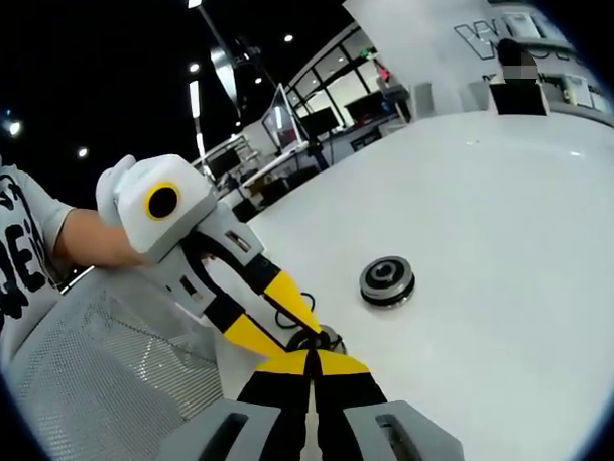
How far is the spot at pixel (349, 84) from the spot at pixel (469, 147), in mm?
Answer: Approx. 3561 millimetres
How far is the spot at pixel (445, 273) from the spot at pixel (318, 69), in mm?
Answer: Approx. 4290 millimetres
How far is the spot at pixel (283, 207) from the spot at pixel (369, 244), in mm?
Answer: Approx. 344 millimetres
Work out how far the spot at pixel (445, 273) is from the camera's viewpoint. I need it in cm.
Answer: Approx. 14.1 centimetres
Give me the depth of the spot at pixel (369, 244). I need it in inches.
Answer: Approx. 8.9 inches
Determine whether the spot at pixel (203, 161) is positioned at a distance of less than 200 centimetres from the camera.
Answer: Nope
